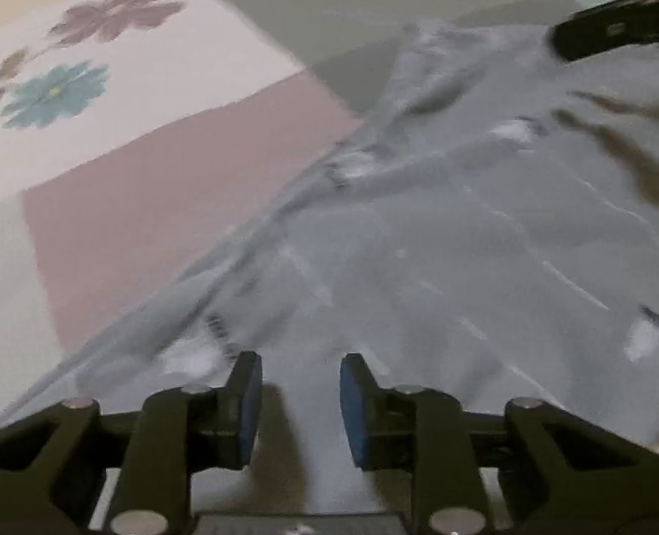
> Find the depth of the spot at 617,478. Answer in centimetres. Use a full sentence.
The distance from the camera to the spot at 617,478 is 6.7 cm.
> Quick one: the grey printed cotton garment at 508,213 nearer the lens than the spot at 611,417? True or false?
false
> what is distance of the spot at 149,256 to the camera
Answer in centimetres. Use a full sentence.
From the look of it, the spot at 149,256 is 21.6 cm from the camera.
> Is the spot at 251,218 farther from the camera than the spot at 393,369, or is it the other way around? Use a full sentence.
Given the spot at 251,218 and the spot at 393,369, the farther one from the lens is the spot at 251,218.
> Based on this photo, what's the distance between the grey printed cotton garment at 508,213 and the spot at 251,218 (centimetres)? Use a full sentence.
Between the grey printed cotton garment at 508,213 and the spot at 251,218, the distance is 11.1 cm.
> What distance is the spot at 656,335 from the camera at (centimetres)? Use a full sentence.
The distance from the camera to the spot at 656,335 is 19.0 cm.
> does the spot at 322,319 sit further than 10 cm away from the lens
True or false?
true
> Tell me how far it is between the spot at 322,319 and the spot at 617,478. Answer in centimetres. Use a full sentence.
Measured in 3D, the distance from the spot at 322,319 to the spot at 617,478 is 13.6 cm.
